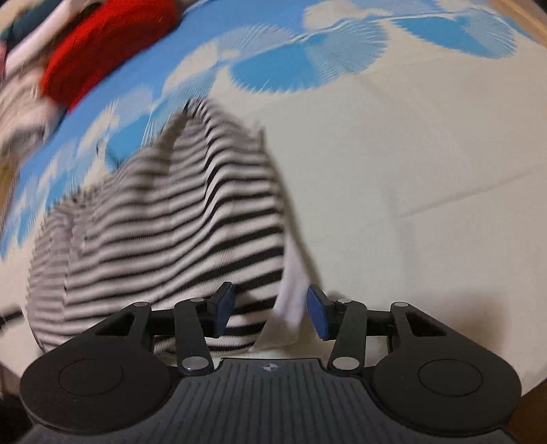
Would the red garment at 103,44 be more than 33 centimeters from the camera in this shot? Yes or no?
Yes
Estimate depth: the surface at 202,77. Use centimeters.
37.0 centimeters
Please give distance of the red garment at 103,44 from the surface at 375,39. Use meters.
0.831 meters
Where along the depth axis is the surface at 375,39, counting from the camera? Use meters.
0.268 meters
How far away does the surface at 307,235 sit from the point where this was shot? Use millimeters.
203 millimeters
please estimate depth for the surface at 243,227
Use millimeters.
160 millimeters
